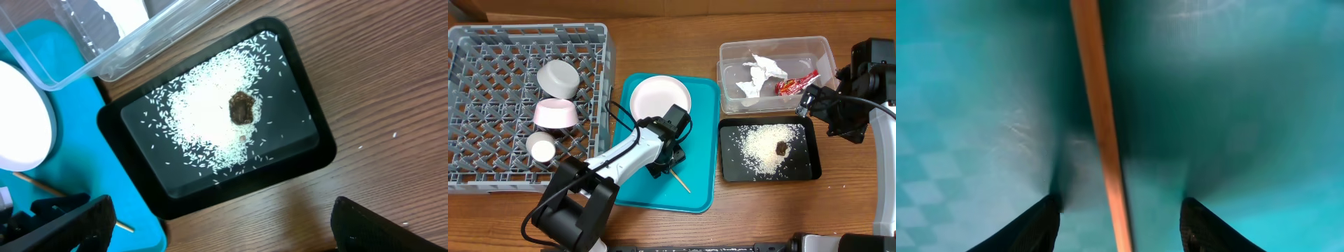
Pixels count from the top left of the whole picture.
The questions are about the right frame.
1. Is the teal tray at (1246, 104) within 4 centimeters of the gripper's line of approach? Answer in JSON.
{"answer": false}
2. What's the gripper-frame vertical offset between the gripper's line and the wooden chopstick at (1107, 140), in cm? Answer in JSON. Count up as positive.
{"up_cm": 3.1}
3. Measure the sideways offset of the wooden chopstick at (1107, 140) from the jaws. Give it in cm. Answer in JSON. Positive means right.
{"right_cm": -0.4}
